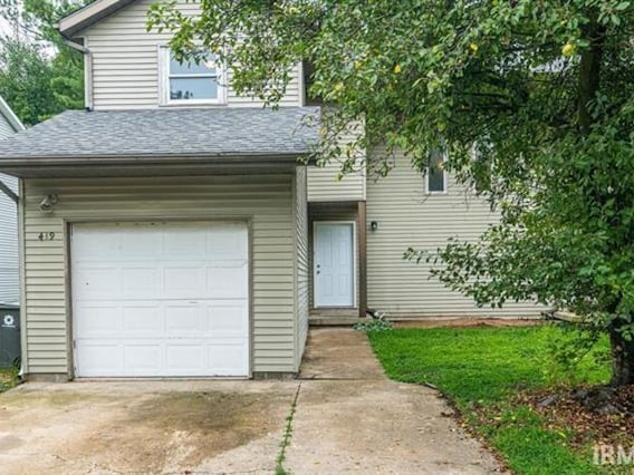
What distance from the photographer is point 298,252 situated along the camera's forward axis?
757cm

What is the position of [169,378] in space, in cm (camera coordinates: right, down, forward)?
(-191, 182, 686)

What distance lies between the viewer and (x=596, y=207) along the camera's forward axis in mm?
4234

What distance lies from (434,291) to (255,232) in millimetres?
7107

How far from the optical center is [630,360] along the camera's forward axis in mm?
5123

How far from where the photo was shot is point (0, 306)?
7.02 m

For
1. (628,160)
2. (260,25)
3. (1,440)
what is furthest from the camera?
(260,25)

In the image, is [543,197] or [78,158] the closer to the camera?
[543,197]

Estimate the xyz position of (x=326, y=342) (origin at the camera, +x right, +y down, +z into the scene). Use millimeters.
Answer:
(170, 1898, 9580)

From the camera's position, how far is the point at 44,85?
92.5 feet

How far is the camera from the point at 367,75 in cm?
397

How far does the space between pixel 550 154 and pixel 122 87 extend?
288 inches

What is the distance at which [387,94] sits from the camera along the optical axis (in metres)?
4.35

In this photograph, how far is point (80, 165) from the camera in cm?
617

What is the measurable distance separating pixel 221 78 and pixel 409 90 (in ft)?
17.3

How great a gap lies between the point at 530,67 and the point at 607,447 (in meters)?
3.55

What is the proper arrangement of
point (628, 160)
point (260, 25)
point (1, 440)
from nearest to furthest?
point (628, 160) → point (1, 440) → point (260, 25)

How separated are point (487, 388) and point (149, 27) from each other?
539cm

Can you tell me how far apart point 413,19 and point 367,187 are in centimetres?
850

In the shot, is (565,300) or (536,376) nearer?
(565,300)

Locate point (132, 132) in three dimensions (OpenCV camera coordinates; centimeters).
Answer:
(-255, -145, 732)

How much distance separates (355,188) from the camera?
1098 centimetres
